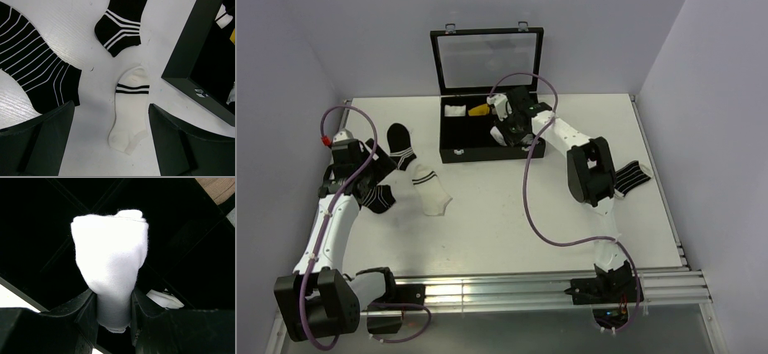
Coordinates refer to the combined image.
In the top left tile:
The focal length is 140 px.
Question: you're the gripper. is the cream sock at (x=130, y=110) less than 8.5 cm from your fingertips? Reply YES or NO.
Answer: NO.

